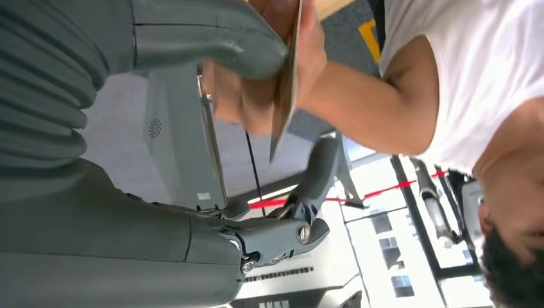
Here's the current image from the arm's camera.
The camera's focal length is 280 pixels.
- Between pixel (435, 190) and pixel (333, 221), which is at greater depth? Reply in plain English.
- As for pixel (435, 190) and pixel (333, 221), the farther away is pixel (333, 221).
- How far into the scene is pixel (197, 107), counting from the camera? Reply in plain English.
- Relative to the camera, pixel (197, 107) sits at a depth of 1.32 m.
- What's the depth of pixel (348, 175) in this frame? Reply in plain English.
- The depth of pixel (348, 175) is 3.25 m.
